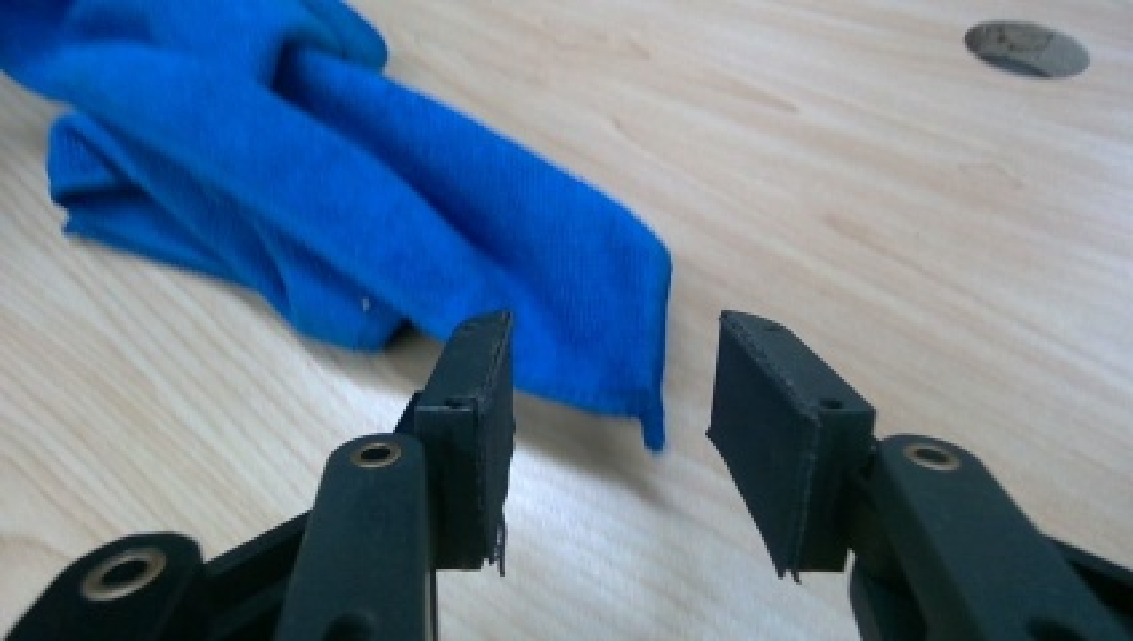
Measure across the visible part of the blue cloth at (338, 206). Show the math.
True size ≈ 7.9 cm
Endpoints: (289, 321), (392, 83)
Size in the image = sqrt((392 - 289)^2 + (321 - 83)^2) = 259 px
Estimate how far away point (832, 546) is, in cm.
7.3
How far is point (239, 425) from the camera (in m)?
0.16
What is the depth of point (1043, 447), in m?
0.15
